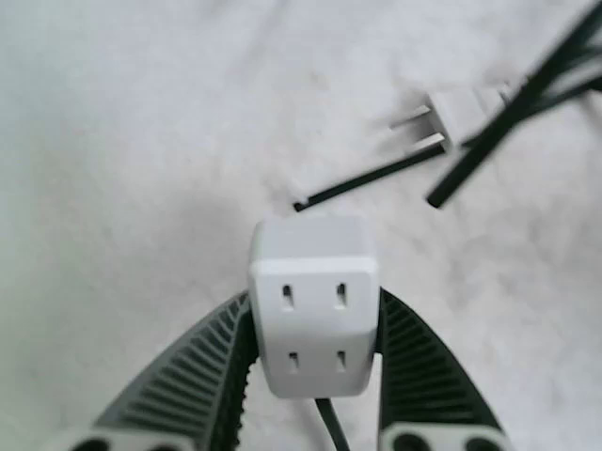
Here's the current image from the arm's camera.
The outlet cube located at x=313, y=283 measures 0.031 m across.
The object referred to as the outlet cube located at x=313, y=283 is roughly 0.053 m long.
